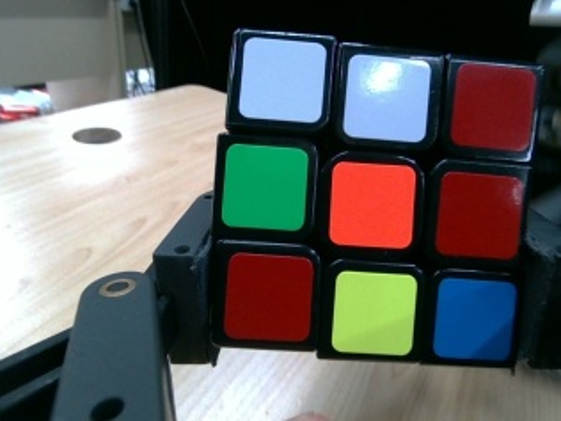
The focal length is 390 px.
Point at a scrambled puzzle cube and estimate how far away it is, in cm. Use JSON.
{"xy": [375, 146], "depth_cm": 7.8}
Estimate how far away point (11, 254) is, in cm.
25.6
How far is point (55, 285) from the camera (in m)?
0.24
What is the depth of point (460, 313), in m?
0.08
